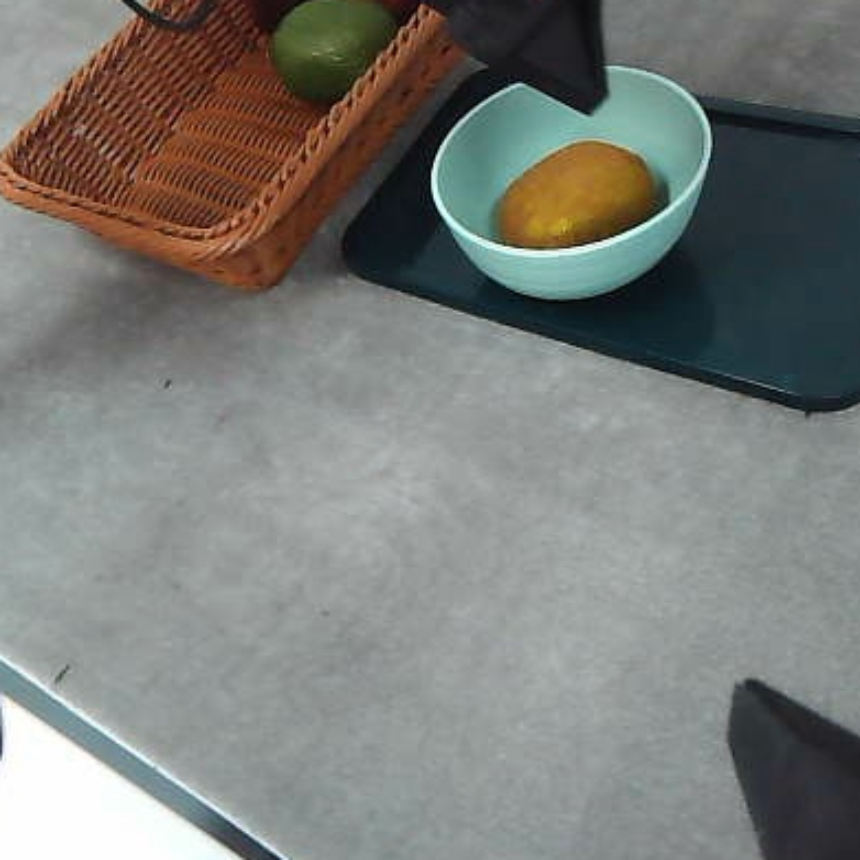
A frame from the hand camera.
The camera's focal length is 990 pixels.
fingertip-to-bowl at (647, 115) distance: 404 millimeters
